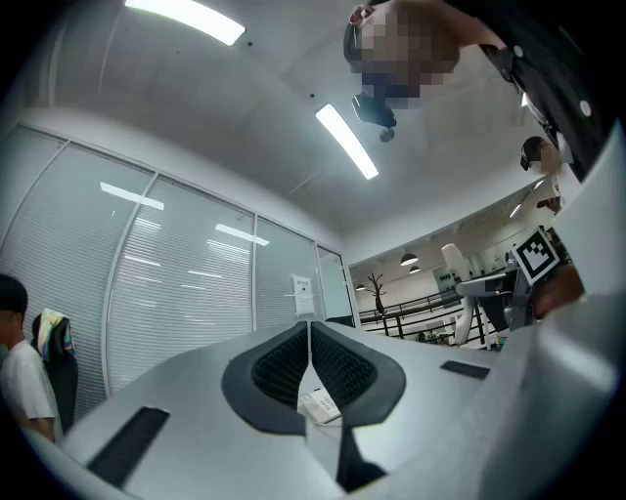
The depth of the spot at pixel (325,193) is 2.80 m.
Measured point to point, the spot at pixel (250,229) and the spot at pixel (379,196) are 2.74 m apart.
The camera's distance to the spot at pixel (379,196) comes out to 2.95 m.
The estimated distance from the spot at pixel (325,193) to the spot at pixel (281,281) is 2.02 m.
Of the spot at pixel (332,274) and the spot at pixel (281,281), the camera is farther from the spot at pixel (332,274).
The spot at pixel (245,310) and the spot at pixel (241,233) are 0.72 m apart.
